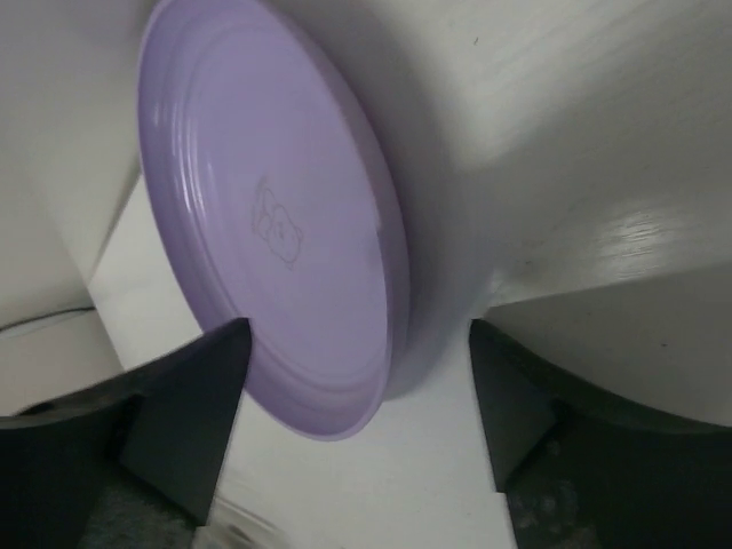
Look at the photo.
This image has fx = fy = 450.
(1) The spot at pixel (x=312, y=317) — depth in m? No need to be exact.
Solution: 0.22 m
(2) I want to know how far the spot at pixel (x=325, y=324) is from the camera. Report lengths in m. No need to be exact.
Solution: 0.21 m
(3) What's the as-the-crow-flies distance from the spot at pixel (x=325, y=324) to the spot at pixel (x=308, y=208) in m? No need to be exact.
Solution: 0.06 m
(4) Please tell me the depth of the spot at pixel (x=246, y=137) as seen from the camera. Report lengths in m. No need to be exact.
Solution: 0.21 m
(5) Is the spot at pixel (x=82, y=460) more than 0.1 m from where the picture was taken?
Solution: no
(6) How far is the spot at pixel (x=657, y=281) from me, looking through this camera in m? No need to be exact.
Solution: 0.11 m
